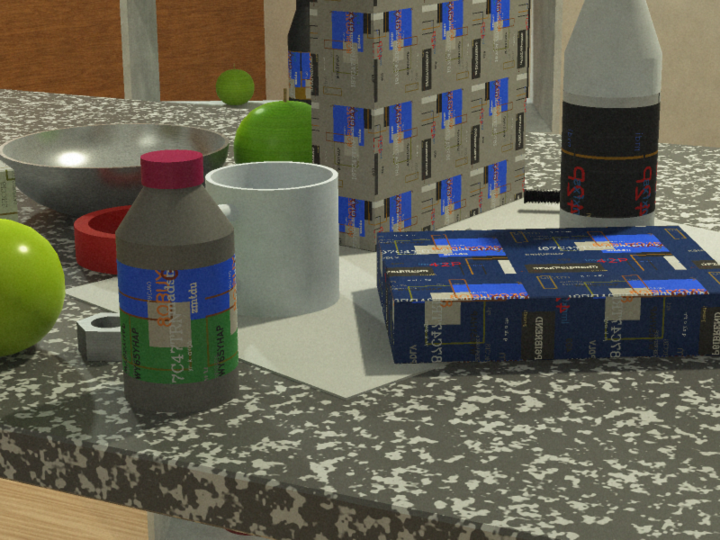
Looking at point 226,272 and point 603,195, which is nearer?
point 226,272

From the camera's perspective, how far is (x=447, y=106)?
103.2 centimetres

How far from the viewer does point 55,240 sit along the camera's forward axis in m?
1.032

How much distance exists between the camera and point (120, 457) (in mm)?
676

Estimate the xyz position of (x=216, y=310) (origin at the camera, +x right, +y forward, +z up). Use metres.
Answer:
(-0.069, 0.713, -0.020)

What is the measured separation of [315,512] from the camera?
63.3 centimetres

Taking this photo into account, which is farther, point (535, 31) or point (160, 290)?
point (535, 31)

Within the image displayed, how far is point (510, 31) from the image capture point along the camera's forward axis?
108.3 cm

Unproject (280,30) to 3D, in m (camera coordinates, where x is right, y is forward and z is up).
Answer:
(-0.276, 5.106, 0.830)

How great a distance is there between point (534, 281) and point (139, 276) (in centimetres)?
22.1

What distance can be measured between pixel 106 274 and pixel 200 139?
0.243m

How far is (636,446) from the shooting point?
673mm

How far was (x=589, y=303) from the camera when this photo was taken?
775 mm

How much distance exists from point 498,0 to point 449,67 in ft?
0.243

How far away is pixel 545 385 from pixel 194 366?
17.8cm

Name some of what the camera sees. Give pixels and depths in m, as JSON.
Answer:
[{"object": "nut", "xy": [100, 337], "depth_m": 0.787}, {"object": "mug", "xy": [281, 235], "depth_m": 0.845}]

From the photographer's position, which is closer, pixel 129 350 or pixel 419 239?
pixel 129 350

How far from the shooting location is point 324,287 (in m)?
0.868
